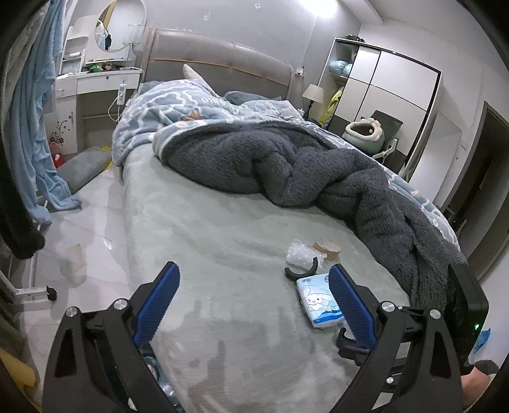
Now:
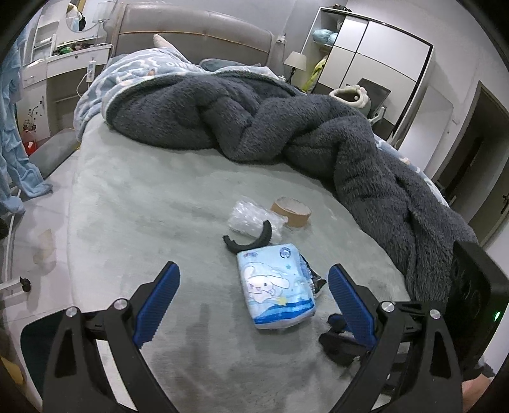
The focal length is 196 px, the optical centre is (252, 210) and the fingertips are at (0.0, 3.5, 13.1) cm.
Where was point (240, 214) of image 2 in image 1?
[296, 252]
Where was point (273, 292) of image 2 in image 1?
[323, 303]
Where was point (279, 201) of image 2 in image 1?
[318, 241]
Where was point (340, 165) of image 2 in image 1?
[362, 210]
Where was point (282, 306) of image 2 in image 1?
[329, 312]
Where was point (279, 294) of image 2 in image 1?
[327, 304]
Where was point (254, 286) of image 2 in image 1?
[311, 300]
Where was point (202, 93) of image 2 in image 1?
[258, 149]
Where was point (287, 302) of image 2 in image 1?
[332, 309]
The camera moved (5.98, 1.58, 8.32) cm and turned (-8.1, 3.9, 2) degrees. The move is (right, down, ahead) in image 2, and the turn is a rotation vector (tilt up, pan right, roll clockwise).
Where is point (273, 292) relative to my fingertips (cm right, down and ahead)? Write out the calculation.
Match in image 1: (323, 303)
Lens distortion: too large to triangulate
Depth: about 14.5 cm
Right of the camera: about 1.7 cm
Down from the camera: about 6.5 cm
From the fingertips = (right, down, depth) - fingertips = (1.7, 6.5, 14.5) - (0.0, 3.5, 13.1) = (1.7, 3.0, 1.4) cm
Would the fingertips close on that exact spot? no
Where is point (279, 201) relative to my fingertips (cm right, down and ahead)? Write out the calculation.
Match in image 1: (318, 241)
Lens distortion: too large to triangulate
Depth: about 25.1 cm
Right of the camera = (x - centre x) * depth / focal length = (279 - 252) * 25.1 / 196 = 3.5 cm
Down from the camera = (y - centre y) * depth / focal length = (201 - 210) * 25.1 / 196 = -1.2 cm
From the fingertips = (right, down, depth) - fingertips = (3.5, -1.2, 25.1) - (0.0, 3.5, 13.1) = (3.5, -4.7, 12.0) cm
Would the fingertips close on that exact spot? no
